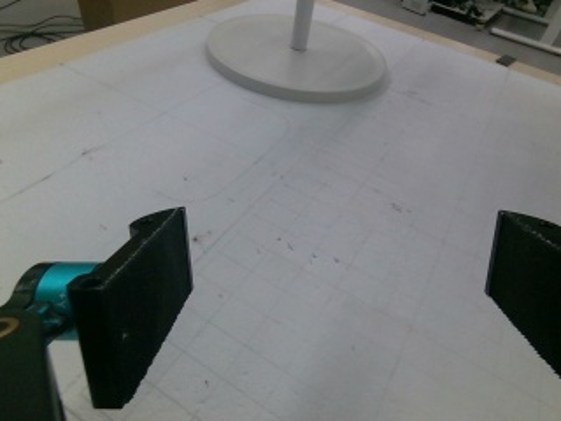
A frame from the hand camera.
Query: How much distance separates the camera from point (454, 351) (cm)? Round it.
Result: 20 centimeters
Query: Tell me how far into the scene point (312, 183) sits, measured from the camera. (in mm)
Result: 291 millimeters
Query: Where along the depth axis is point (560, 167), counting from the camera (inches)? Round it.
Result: 14 inches
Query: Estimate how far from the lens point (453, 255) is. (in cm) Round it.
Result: 25 centimeters
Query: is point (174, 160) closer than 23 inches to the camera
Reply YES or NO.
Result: YES
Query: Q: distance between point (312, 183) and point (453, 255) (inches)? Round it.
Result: 4 inches
